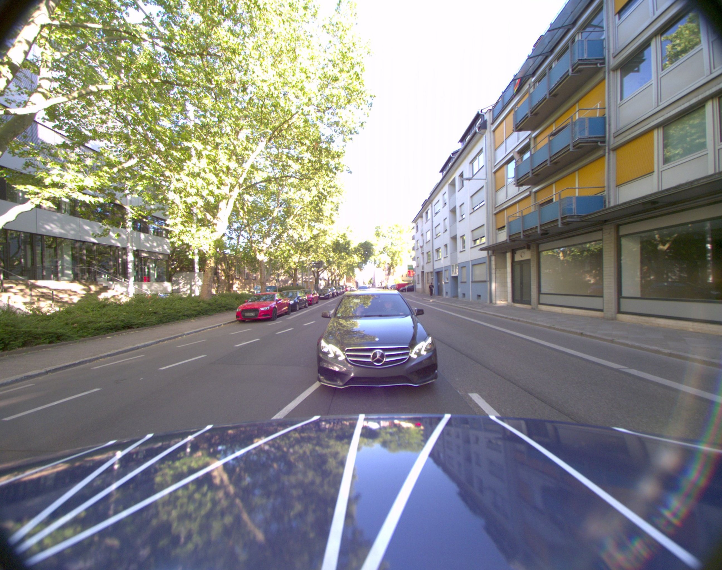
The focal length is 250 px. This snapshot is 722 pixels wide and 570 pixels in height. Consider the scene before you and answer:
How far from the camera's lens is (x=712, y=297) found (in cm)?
1269

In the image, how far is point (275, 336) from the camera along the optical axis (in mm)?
9009

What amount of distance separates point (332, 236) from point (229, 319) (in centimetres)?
2558

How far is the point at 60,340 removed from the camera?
7.27m

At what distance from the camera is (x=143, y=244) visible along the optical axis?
24507mm

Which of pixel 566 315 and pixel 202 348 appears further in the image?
pixel 566 315

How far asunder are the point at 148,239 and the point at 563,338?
33.0m

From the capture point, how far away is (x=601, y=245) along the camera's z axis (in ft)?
32.2

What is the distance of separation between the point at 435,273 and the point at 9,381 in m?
31.7

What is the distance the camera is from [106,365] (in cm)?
626

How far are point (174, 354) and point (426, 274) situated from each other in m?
33.7

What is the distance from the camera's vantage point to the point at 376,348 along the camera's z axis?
3.55 metres

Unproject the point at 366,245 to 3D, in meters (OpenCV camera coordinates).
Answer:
(0.83, -7.97, 47.25)

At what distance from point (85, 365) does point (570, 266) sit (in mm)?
18567

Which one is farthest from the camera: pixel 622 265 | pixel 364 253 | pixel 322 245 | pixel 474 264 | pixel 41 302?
pixel 364 253

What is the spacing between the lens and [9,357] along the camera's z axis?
20.3 ft

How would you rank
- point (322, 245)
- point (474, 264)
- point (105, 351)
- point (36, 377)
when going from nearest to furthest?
point (36, 377) < point (105, 351) < point (474, 264) < point (322, 245)

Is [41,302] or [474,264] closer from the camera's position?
[41,302]

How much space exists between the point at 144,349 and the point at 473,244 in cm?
2092

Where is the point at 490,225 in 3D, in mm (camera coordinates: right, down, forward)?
(8757, -4248, 17383)

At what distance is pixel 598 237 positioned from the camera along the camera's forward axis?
31.3 ft

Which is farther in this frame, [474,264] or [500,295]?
[474,264]

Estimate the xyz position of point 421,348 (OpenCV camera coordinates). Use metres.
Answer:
(0.83, 0.85, 3.56)
